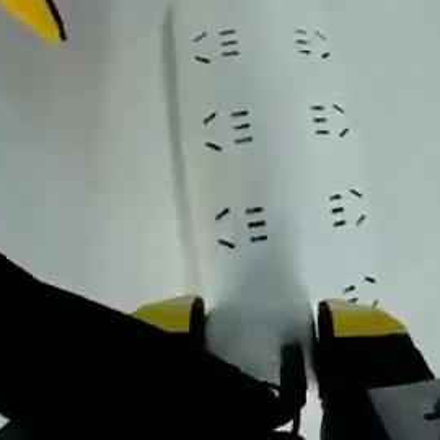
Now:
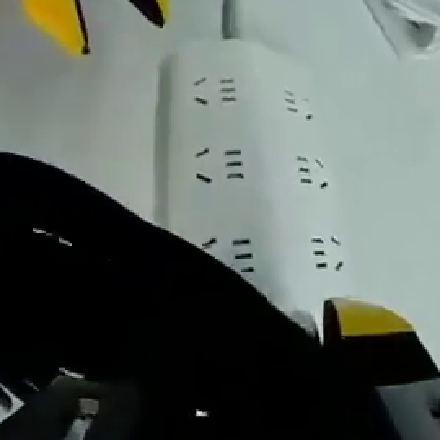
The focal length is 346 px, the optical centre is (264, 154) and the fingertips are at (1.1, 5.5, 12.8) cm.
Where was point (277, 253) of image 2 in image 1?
[291, 218]
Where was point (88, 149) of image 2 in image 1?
[101, 132]
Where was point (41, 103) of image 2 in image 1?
[48, 93]
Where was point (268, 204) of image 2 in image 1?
[279, 166]
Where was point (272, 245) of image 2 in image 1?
[286, 210]
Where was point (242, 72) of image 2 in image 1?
[245, 19]
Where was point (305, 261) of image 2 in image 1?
[322, 221]
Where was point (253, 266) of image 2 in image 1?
[266, 234]
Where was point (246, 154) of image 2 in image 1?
[253, 113]
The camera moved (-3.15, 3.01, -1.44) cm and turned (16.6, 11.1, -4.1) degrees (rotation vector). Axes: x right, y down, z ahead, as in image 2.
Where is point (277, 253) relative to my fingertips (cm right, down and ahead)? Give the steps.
Match in image 1: (291, 218)
Lens distortion: small
Without the rotation = (291, 218) rotated by (-16.6, -11.1, 4.1) degrees = (214, 331)
Shift in y = 331 − 253 = 78 px
Pixels from centre = 331 − 154 = 177 px
Depth = (focal length × move down − pixels from centre × move ahead) ÷ shift = (346 × 3.01 − 177 × (-1.44)) ÷ 78 = (1041.46 − (-254.88)) ÷ 78 = 1296.34 ÷ 78 = 16.6 cm
Right of the camera = (x − centre x) × depth ÷ focal length = (277 − 264) × 16.6 ÷ 346 = 0.6 cm
Down from the camera = (y − centre y) × depth ÷ focal length = (253 − 154) × 16.6 ÷ 346 = 4.7 cm
From the fingertips = (right, down, depth) − fingertips = (0.6, 4.7, 16.6) − (1.1, 5.5, 12.8) = (-0.5, -0.8, 3.8) cm
If I closed now, would that point be between the fingertips? no
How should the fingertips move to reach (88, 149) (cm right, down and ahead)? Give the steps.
Match in image 1: (101, 132)
Lens distortion: noticeable, but triangulation still works here
Without the rotation = (101, 132) rotated by (-16.6, -11.1, 4.1) degrees = (3, 221)
Shift in x = 3 − 88 = -85 px
Pixels from centre = 3 − 264 = -261 px
Depth = (focal length × move right − pixels from centre × move ahead) ÷ shift = (346 × (-3.15) − (-261) × (-1.44)) ÷ (-85) = (-1089.9 − 375.84) ÷ (-85) = -1465.74 ÷ (-85) = 17.2 cm
Right of the camera ≈ -9.5 cm
Down from the camera ≈ -0.3 cm
From the fingertips = (right, down, depth) − fingertips = (-9.5, -0.3, 17.2) − (1.1, 5.5, 12.8) = (-10.6, -5.8, 4.4) cm
If I closed now, would that point be between the fingertips? no
